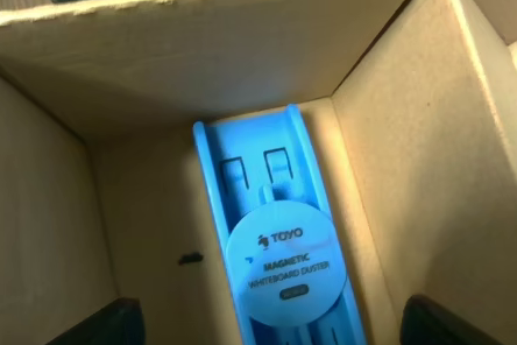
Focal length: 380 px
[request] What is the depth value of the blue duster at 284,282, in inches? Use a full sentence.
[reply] Relative to the camera, the blue duster at 284,282 sits at a depth of 6.3 in.
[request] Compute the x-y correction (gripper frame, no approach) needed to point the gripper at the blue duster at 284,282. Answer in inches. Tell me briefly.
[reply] The gripper should go 0.3 in right and 1.3 in down.
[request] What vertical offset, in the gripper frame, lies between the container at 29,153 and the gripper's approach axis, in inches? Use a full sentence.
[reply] On the wrist cam picture, the container at 29,153 is away from where the fingers aim, vertically, by 1.2 in up.
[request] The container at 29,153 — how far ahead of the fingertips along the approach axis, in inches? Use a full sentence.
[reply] Moving straight along its axis, the tool tip reaches the level of the container at 29,153 after 1.5 in.
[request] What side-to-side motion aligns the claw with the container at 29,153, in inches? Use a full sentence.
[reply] The left-right offset of the container at 29,153 with respect to the end effector is 3.0 in left.
